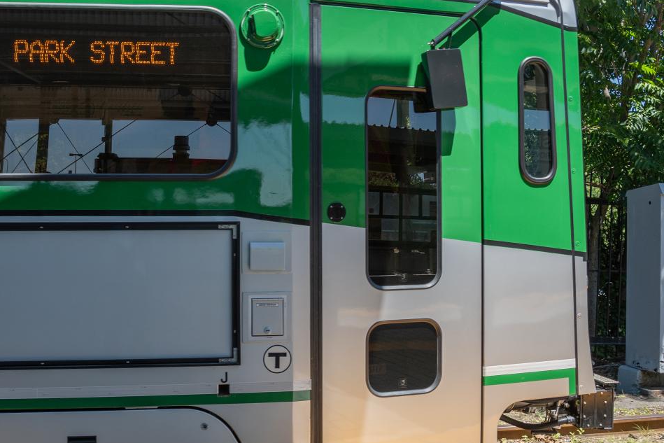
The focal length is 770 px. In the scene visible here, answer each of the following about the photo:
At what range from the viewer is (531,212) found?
14.4ft

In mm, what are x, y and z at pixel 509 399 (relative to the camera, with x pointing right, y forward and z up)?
(969, 4308, -972)

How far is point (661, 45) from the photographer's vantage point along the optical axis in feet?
33.0

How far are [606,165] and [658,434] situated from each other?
3829 mm

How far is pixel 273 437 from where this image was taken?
3.78 metres

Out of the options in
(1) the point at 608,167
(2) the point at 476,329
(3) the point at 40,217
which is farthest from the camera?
(1) the point at 608,167

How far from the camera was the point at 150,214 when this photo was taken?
364 centimetres

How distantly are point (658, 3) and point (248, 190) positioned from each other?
741 cm

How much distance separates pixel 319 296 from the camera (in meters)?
3.85

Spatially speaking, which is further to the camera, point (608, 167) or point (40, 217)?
point (608, 167)

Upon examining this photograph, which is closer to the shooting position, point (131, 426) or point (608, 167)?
point (131, 426)

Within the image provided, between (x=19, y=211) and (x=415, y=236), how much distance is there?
199 cm

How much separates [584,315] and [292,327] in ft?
5.94

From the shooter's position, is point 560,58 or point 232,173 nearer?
point 232,173

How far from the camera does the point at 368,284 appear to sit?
3.96 m

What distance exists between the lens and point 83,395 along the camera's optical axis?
3588mm

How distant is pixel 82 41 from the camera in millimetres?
3630

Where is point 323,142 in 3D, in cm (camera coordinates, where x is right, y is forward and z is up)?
(-4, 389, 40)

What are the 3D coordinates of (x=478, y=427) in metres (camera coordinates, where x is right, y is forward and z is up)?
(0.79, 4.24, -1.11)

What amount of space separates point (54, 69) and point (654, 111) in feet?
24.8

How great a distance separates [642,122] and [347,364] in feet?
21.2

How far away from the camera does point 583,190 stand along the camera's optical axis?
4596 mm

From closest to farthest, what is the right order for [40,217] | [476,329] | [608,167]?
1. [40,217]
2. [476,329]
3. [608,167]
